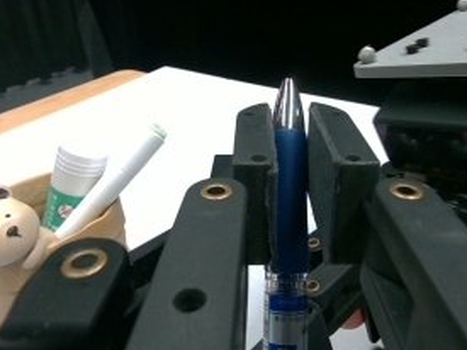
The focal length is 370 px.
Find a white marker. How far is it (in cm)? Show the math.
Position in the image: (119, 174)
Opposite edges: (62, 238), (159, 126)
Apparent span = √((159 - 62)² + (238 - 126)²) = 148 px
Real span ≈ 7.2 cm
Depth = focal length × real span / apparent span = 370 × 7.2 / 148 = 18.0 cm
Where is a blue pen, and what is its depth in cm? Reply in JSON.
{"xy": [286, 301], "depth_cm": 10.2}
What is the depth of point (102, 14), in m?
1.366
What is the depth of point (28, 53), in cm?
217.4
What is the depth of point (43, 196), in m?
0.227
